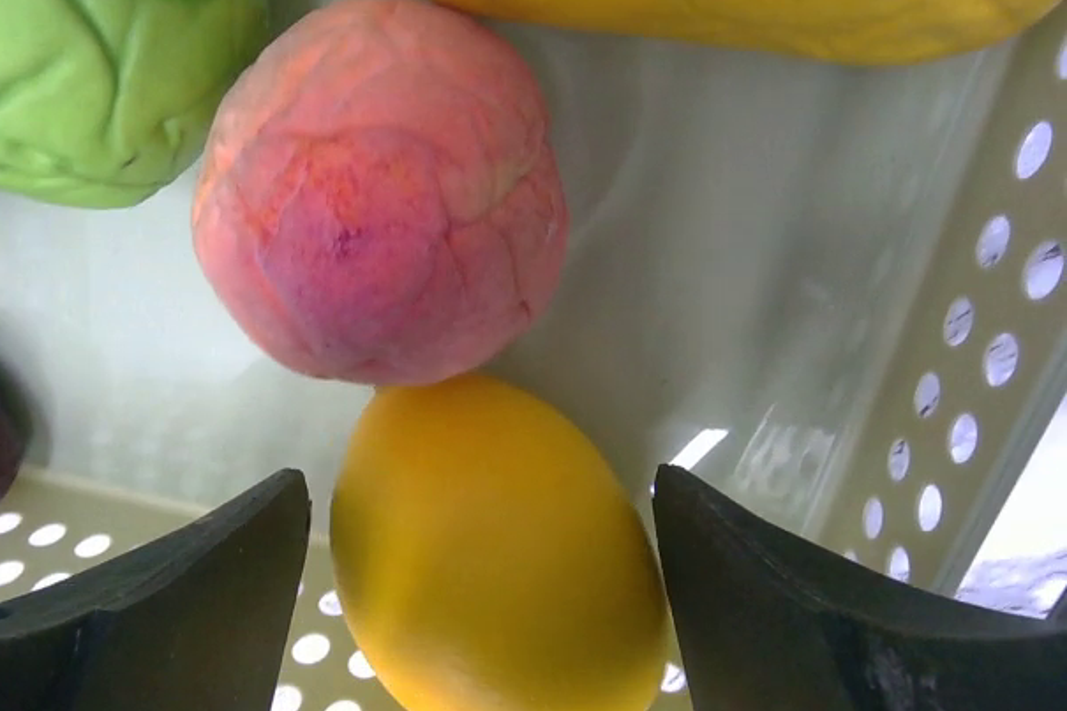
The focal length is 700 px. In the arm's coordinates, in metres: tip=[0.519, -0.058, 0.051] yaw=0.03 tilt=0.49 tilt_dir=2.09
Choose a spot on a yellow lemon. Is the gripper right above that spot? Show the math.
Yellow lemon: at (496, 574)
Spot straight below the gripper: (479, 485)
Gap right in the image: about 0.012 m
Gap up in the image: about 0.004 m
Image right, in the arm's axes = (cos(yaw), sin(yaw)) = (cos(0.03), sin(0.03)) = (1.000, 0.030)
Image up, in the arm's axes = (-sin(yaw), cos(yaw)) = (-0.030, 1.000)
Move = gap right * image right + gap up * image up = 0.012 * (1.000, 0.030) + 0.004 * (-0.030, 1.000) = (0.012, 0.004) m
Target = tip + move = (0.519, -0.058) + (0.012, 0.004) = (0.531, -0.054) m
Distance to move = sqrt(0.012^2 + 0.004^2) = 0.013 m
Lined up (within 0.02 m)? 0.013 < 0.02, so yes
